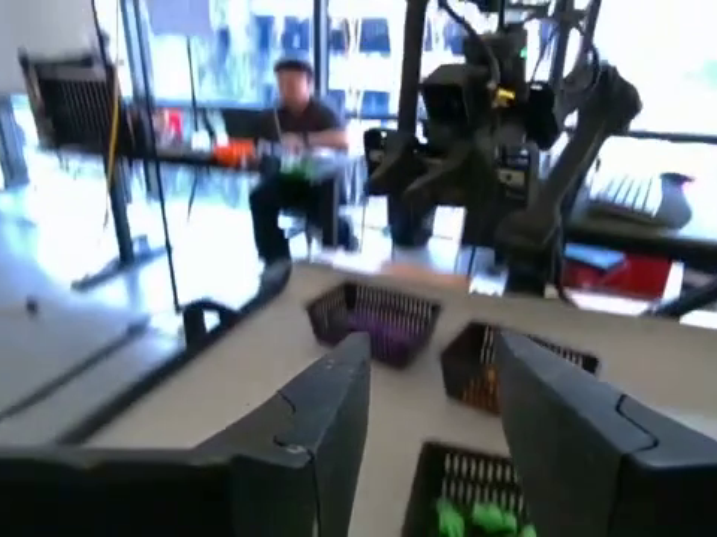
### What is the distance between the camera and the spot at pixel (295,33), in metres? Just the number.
3.105

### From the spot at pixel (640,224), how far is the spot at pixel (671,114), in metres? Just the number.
2.367

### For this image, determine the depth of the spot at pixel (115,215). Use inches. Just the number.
112.8

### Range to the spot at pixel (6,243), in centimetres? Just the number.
325.8

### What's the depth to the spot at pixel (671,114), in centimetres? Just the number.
276.8

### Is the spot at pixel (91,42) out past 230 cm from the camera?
Yes

